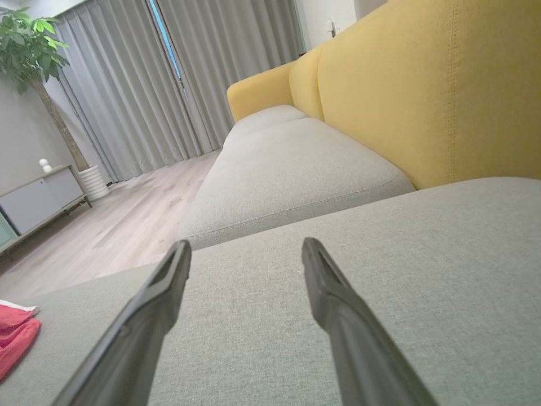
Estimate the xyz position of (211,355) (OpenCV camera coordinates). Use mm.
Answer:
(-54, 140, 242)

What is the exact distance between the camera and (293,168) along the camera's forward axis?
2.433 ft

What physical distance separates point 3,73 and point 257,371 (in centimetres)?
375.5

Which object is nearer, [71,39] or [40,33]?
[40,33]

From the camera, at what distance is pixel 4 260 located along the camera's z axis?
6.681ft

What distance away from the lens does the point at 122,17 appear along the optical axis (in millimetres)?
3115

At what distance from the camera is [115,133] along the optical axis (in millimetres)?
3535

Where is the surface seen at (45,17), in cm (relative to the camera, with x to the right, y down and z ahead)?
(-252.7, -210.3, 296.2)

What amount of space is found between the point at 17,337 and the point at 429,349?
0.469 metres

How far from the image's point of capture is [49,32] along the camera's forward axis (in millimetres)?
2638

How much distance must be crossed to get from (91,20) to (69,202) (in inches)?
85.81

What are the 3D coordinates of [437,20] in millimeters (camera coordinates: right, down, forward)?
(274, -300, 498)

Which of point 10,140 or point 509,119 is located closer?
point 509,119

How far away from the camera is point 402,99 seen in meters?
0.637

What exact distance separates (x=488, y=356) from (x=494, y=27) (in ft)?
1.613

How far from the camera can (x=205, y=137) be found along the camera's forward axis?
362.7 centimetres

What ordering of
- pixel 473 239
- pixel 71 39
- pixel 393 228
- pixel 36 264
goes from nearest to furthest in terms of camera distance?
pixel 473 239, pixel 393 228, pixel 36 264, pixel 71 39

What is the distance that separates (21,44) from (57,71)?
0.343 m

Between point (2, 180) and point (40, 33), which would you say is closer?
point (2, 180)

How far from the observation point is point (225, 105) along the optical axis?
3.502m

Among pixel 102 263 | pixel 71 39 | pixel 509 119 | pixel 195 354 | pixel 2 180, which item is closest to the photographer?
pixel 195 354

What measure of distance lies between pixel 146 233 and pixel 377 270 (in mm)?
1616

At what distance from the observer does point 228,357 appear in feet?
0.773
